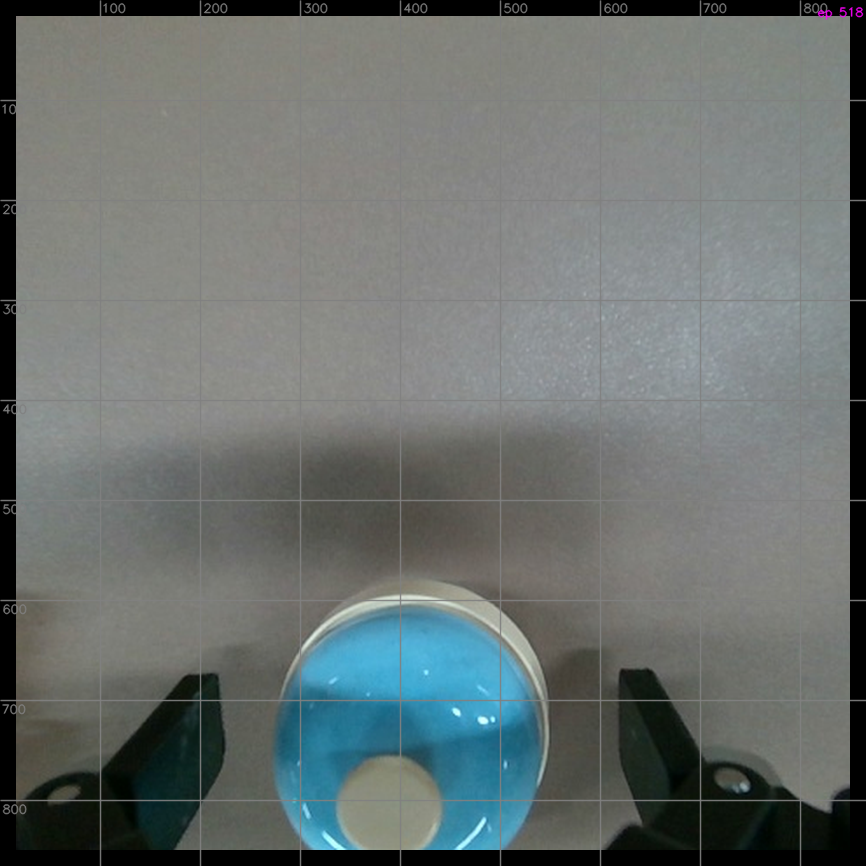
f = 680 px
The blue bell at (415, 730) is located 1.3 in from the end effector's fingertips.
